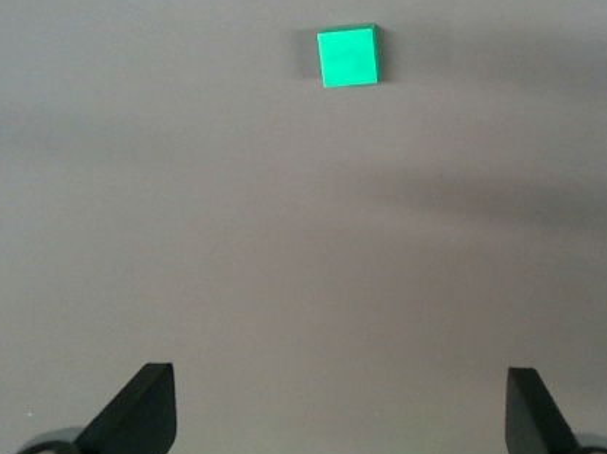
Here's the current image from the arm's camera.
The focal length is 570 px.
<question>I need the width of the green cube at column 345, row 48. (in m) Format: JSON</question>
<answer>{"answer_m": 0.036}</answer>
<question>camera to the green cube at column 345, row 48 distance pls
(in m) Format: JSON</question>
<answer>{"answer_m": 0.354}</answer>
